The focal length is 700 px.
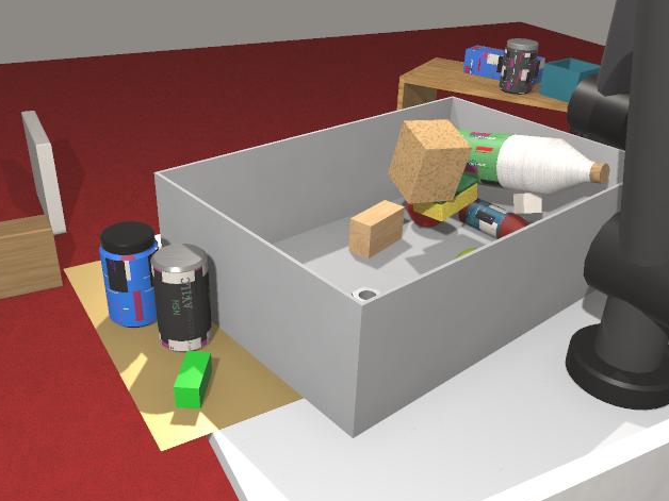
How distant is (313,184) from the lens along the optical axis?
3.653ft

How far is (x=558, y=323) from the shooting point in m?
0.944

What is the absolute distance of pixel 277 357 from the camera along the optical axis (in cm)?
81.1

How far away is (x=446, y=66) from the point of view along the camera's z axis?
2.134 meters

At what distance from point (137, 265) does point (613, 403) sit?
0.584m

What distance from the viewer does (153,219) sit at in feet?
9.206

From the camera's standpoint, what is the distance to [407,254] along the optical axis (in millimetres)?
1089

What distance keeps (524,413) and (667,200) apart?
278mm

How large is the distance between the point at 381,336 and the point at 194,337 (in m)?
0.265

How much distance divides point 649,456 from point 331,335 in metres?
0.308

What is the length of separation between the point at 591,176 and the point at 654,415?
0.376 m

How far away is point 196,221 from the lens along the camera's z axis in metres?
0.864

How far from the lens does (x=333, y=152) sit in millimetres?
1116

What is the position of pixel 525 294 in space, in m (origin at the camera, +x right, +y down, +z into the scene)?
(0.240, 0.055, 0.876)

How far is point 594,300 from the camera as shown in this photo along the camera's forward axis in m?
0.999

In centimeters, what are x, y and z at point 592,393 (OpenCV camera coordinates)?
(30.0, 16.6, 80.9)

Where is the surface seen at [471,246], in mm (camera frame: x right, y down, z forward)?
(220, -7, 1122)
